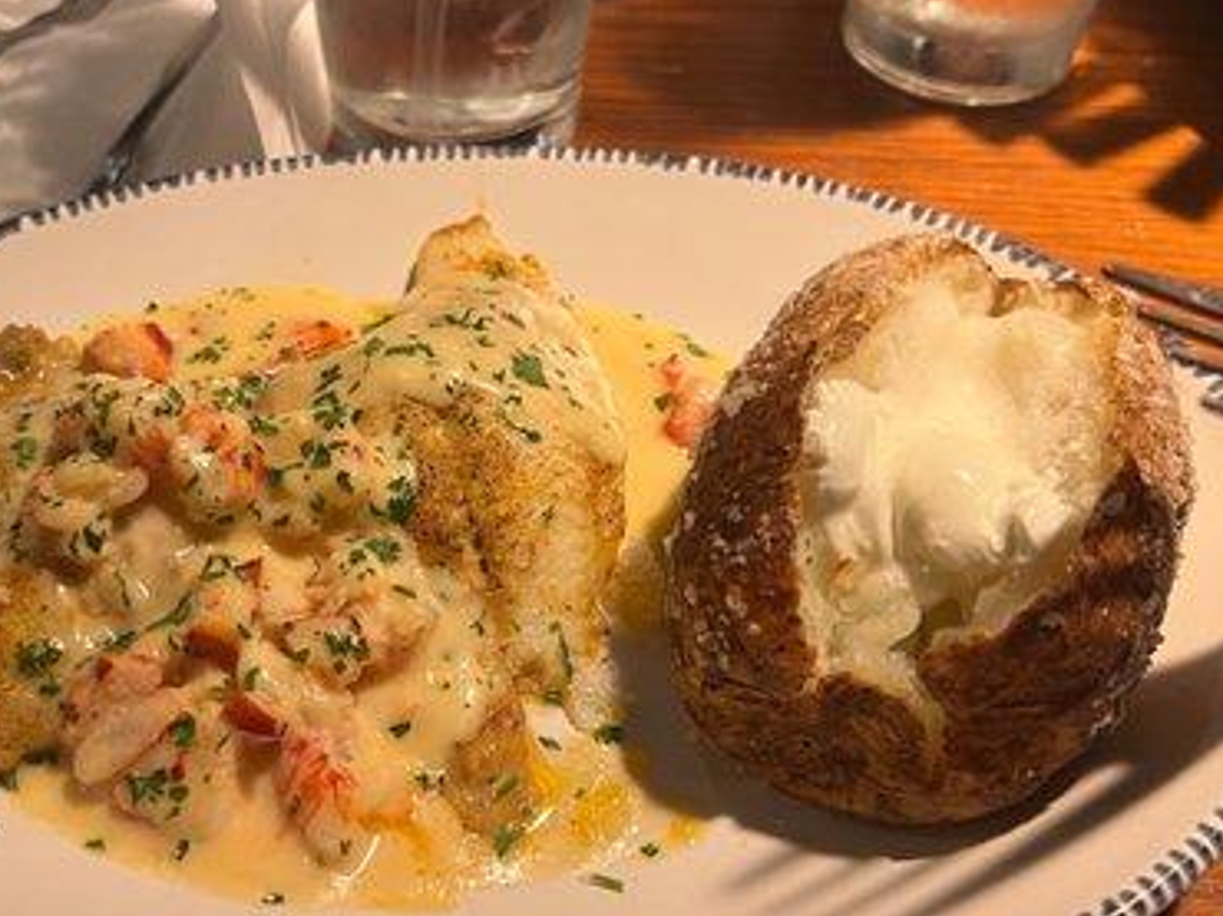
Question: Tell me how wide the baked potato at (927, 534) is. (Unit: cm) A rough figure will do.
Answer: 9

Question: The crab meat piece at (123, 735) is how far from the stuffed flounder fillet at (272, 557) (cm)? A rough figure will do.
Answer: 5

